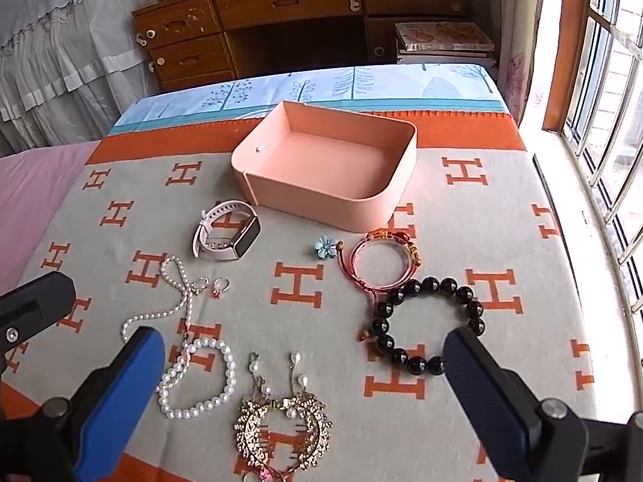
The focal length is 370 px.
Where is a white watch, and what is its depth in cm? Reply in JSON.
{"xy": [234, 248], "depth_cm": 34.3}
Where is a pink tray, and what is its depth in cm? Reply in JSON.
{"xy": [331, 167], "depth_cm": 41.6}
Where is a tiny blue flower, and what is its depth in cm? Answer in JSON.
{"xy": [324, 248], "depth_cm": 33.5}
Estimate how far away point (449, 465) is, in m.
0.205
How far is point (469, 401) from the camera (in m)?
0.088
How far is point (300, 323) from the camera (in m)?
0.302
